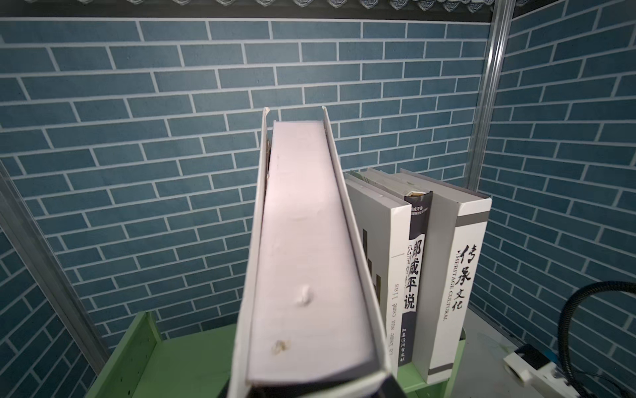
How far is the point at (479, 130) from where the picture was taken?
0.703 m.

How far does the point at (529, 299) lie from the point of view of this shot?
0.664 m.

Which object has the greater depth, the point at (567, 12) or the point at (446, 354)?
The point at (567, 12).

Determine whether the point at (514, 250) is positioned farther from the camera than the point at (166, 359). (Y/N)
Y.

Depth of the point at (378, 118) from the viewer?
0.617 m.

